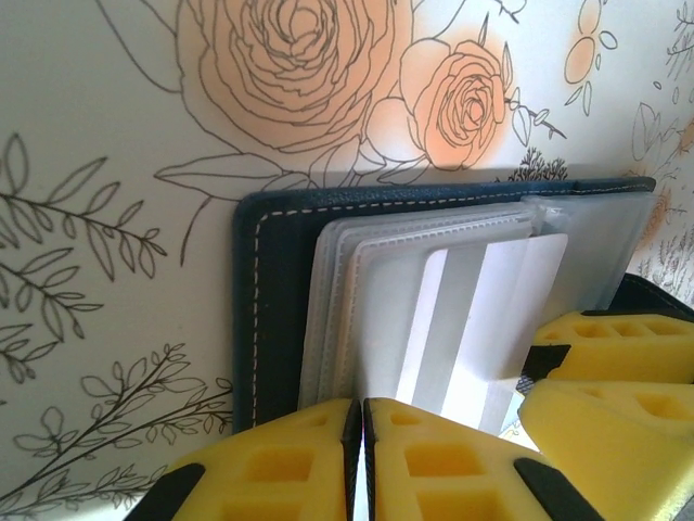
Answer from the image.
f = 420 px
Sideways distance, fingertips to the card holder at (278, 225)?

1.4 cm left

